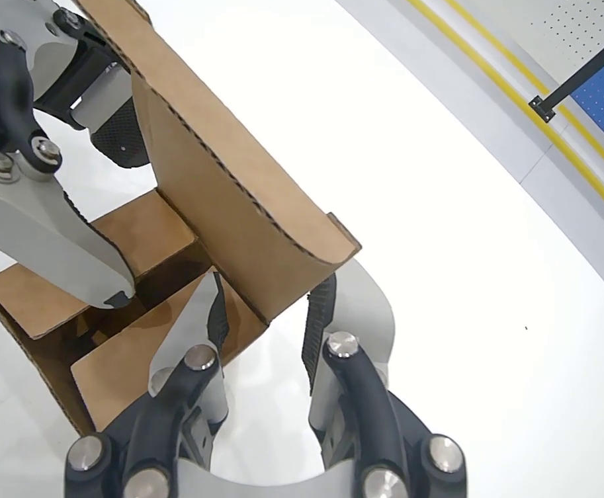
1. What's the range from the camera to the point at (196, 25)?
Maybe 0.31m.
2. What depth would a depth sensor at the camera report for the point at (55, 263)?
Roughly 0.09m from the viewpoint.
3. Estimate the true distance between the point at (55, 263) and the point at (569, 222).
1.82m or so.
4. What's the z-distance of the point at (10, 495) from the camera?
Depth: 0.14m.
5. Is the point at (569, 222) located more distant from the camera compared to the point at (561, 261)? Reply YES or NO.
YES
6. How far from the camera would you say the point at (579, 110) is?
That's 1.61m.
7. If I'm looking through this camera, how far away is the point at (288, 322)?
The point at (288, 322) sits about 0.23m away.
